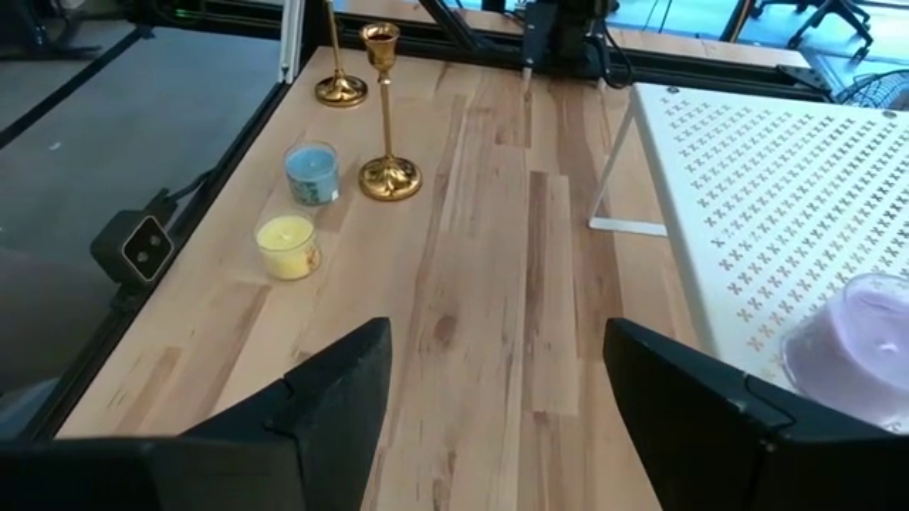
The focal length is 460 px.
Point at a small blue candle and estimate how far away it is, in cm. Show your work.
Position in the image: (310, 162)
Edge pixels: (308, 142), (316, 204)
Span in pixels = sqrt((316 - 308)^2 + (204 - 142)^2) = 63 px
True span ≈ 6.5 cm
Depth = focal length * true span / span in pixels = 460 * 6.5 / 63 = 47.5 cm
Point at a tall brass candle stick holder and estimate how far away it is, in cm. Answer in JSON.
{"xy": [389, 172], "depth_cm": 48.2}
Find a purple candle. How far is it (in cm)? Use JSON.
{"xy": [847, 348], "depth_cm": 17.8}
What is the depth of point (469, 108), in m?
0.600
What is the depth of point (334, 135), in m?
0.542
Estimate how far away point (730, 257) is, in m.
0.250
